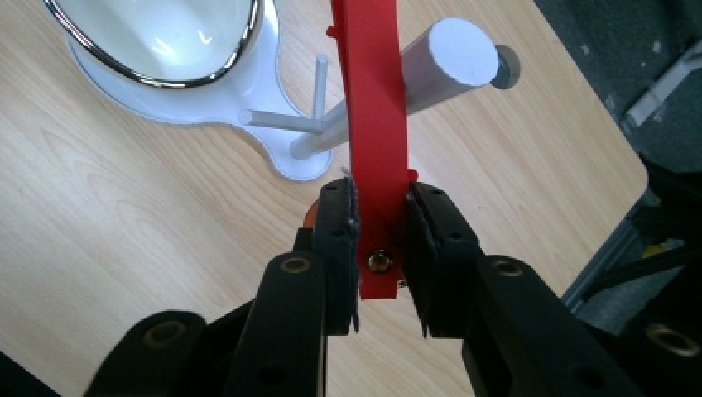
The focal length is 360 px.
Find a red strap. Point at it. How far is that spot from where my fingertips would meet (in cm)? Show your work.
Where the fingertips would meet: pixel (378, 219), depth ≈ 11.2 cm
Red strap: pixel (376, 124), depth ≈ 8.3 cm
Ahead = object depth − fingertip depth = 8.3 − 11.2 = -2.9 cm
Right of the fingertips ≈ -0.3 cm
Down from the fingertips ≈ -2.3 cm
Total distance = √(ahead² + right² + down²) = √((-2.9)² + (-0.3)² + (-2.3)²) = 3.7 cm
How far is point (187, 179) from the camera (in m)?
0.31
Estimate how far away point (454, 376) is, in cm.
38.8
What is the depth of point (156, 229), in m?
0.31
